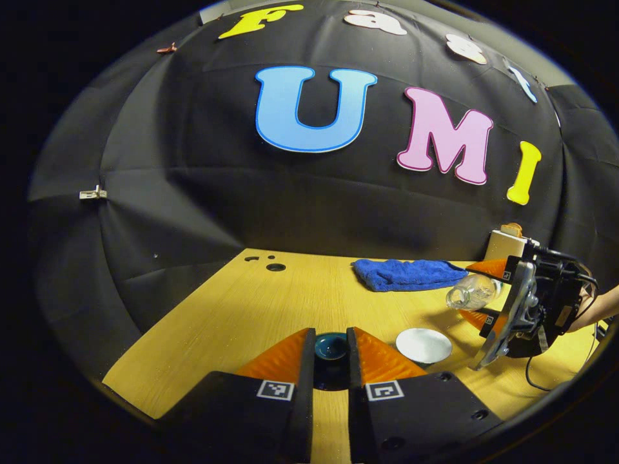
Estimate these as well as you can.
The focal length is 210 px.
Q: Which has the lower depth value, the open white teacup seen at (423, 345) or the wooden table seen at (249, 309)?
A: I'd say the open white teacup.
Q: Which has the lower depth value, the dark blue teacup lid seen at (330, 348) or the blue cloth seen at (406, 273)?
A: I'd say the dark blue teacup lid.
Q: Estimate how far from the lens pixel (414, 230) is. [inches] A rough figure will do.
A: Somewhere near 24 in.
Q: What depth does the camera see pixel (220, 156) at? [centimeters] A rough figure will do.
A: That's 52 cm.
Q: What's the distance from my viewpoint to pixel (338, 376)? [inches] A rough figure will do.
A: Roughly 4 in from the viewpoint.
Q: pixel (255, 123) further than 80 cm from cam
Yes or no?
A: no
